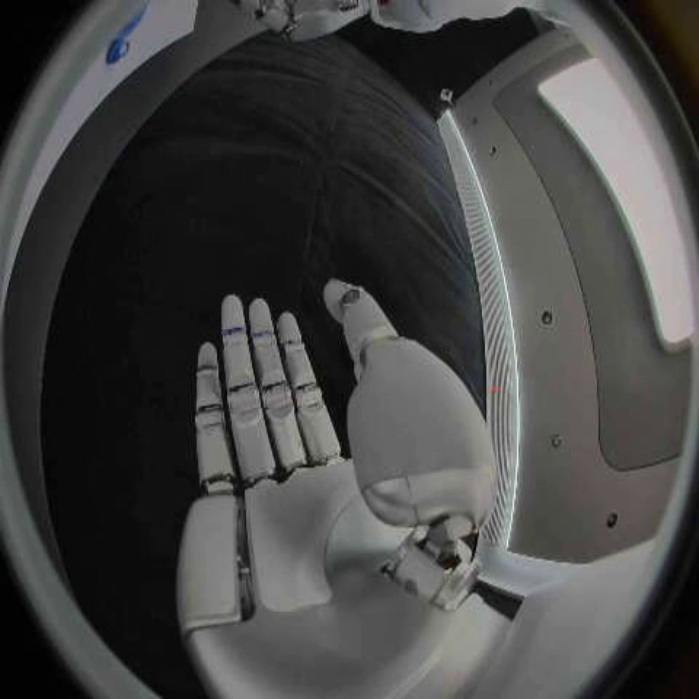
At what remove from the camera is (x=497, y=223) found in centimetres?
135.2

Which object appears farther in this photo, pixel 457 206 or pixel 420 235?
pixel 457 206

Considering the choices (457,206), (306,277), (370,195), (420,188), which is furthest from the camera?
(457,206)

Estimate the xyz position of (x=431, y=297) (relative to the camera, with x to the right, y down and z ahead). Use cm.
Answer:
(47.7, -22.5, 100.8)

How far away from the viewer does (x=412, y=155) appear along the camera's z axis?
128.6 centimetres

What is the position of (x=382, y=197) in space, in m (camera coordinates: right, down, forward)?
(0.198, -0.642, 0.915)

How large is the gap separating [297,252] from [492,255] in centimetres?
172.7

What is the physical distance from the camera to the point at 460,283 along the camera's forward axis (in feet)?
4.221

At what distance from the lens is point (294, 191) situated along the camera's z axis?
24.43 inches

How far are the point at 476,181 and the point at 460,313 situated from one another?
1.460m

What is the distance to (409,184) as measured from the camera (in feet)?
3.716

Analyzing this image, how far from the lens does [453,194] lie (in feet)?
5.576

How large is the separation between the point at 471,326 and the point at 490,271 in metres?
0.570

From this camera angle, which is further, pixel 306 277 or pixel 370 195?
pixel 370 195

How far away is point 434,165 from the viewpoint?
1.556 metres

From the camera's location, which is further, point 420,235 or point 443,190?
point 443,190

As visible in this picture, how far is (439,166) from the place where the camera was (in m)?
1.627

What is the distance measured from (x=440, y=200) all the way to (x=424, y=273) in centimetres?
88.9

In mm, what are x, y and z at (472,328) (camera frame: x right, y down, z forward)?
(940, -122, 1272)

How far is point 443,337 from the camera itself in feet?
3.309

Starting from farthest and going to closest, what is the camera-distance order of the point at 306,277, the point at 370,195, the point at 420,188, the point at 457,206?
the point at 457,206 > the point at 420,188 > the point at 370,195 > the point at 306,277

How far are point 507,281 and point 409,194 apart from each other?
990 mm

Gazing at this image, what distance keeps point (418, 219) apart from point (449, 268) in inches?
13.91
